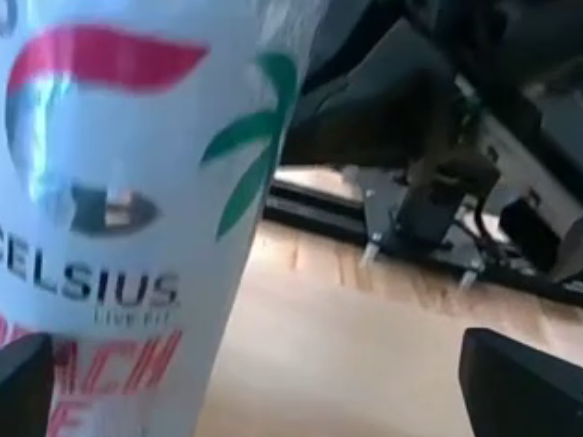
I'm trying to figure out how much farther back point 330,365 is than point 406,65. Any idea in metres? 0.046 m
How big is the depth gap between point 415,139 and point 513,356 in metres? 0.133 m
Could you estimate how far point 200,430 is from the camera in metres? 0.202 m
